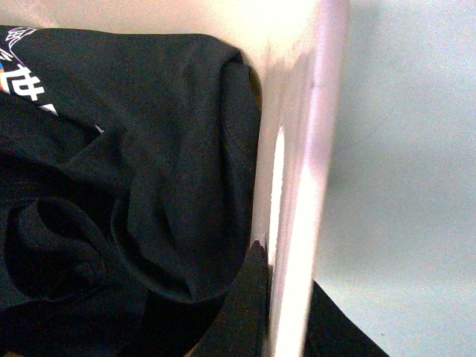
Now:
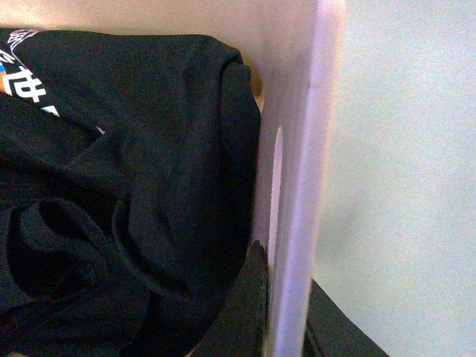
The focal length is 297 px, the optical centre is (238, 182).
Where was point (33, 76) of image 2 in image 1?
[31, 74]
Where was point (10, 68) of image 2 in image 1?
[8, 65]
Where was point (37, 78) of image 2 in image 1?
[35, 76]
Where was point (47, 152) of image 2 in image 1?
[46, 150]
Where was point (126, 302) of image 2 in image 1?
[125, 301]
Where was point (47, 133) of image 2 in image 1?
[46, 131]
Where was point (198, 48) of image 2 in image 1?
[198, 47]
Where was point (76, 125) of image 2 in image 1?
[74, 122]
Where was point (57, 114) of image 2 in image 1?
[55, 113]
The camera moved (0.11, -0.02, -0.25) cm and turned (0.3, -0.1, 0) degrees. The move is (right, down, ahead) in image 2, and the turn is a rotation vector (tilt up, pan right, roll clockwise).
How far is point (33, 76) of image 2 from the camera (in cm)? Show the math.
Same point in image 1: (31, 74)
Lens distortion: small
Without the rotation = (31, 74) rotated by (-0.3, 0.1, 0) degrees = (32, 76)
Shift in x = 32 - 33 = -1 px, too small to triangulate
Depth ~ 20.1 cm
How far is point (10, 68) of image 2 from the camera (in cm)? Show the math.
Same point in image 1: (8, 65)
Lens distortion: small
Without the rotation = (8, 65) rotated by (-0.3, 0.1, 0) degrees = (9, 67)
Shift in x = 9 - 10 = -1 px, too small to triangulate
Depth ~ 20.2 cm
